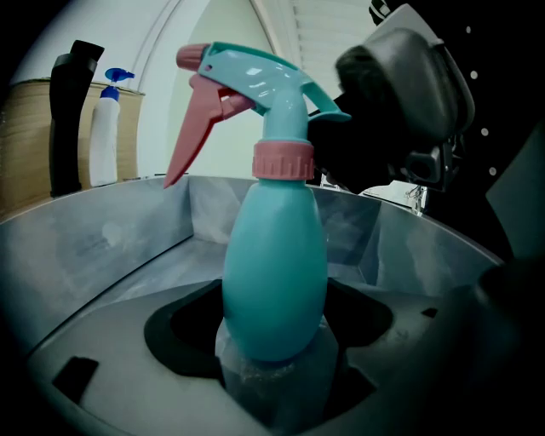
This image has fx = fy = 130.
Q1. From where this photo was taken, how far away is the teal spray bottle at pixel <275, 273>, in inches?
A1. 2.2 in

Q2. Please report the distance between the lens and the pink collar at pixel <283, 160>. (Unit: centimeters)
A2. 5.7 cm

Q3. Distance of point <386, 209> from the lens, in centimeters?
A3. 14.6 cm

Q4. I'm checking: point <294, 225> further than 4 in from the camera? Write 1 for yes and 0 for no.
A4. 0

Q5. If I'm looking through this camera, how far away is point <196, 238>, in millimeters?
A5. 251 mm

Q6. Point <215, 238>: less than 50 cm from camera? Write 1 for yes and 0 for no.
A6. 1

